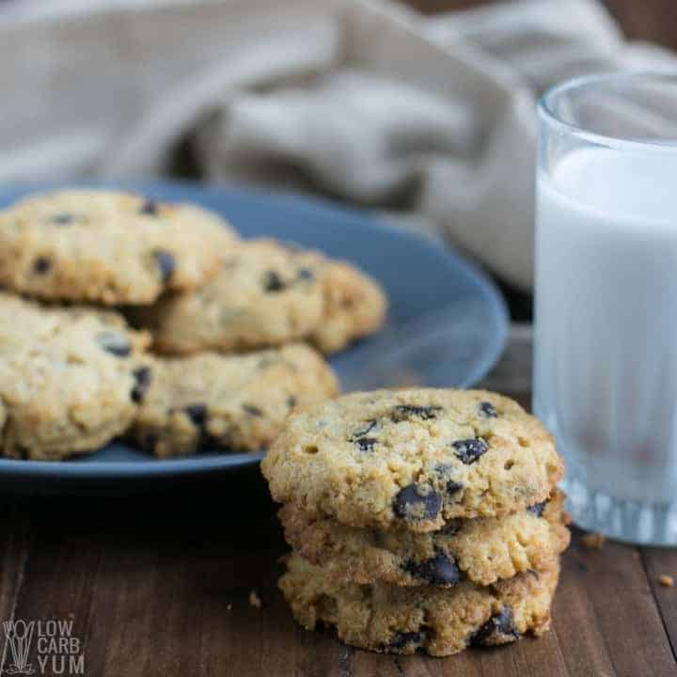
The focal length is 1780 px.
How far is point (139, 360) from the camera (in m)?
0.459
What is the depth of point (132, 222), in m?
0.485
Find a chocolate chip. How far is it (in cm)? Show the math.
Position in the image: (434, 570)
Edge pixels: (402, 567), (462, 574)
Size in the image = √((462 − 402)² + (574 − 567)²) = 60 px
True size ≈ 1.3 cm
Distance = focal length × true size / size in the image = 1780 × 1.3 / 60 = 38.6 cm
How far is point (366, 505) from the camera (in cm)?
37.4
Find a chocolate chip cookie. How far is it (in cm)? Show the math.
Position in the image: (414, 459)
Edge pixels: (261, 464), (558, 456)
Size in the image = √((558 − 261)² + (464 − 456)²) = 297 px
True size ≈ 6.4 cm
Distance = focal length × true size / size in the image = 1780 × 6.4 / 297 = 38.4 cm
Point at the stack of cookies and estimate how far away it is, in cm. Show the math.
Position in the image: (420, 518)
Edge pixels: (265, 476), (558, 552)
Size in the image = √((558 − 265)² + (552 − 476)²) = 303 px
True size ≈ 6.6 cm
Distance = focal length × true size / size in the image = 1780 × 6.6 / 303 = 38.8 cm
